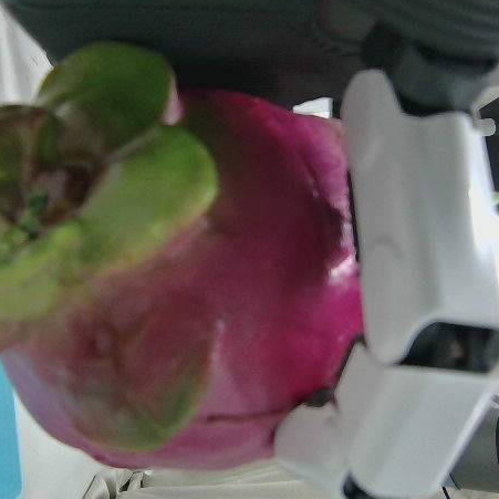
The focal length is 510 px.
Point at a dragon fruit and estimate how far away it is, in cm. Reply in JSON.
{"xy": [152, 245], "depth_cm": 8.2}
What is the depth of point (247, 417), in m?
0.093
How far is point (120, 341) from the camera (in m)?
0.086
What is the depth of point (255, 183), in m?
0.090
